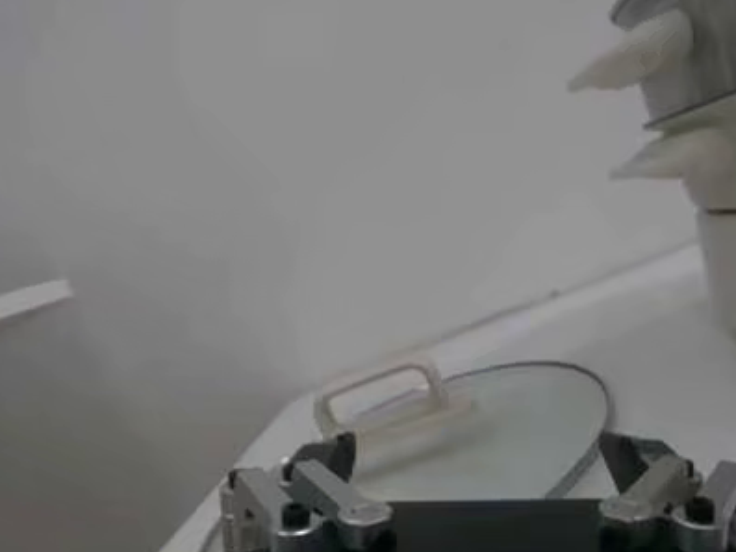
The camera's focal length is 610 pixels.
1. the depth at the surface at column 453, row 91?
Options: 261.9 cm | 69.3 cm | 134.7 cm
69.3 cm
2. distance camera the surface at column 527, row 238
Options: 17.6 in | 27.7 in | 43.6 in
27.7 in
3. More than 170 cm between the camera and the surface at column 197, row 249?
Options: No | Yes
No
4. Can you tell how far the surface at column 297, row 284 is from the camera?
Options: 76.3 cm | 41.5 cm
76.3 cm
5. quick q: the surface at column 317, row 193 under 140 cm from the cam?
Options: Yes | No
Yes
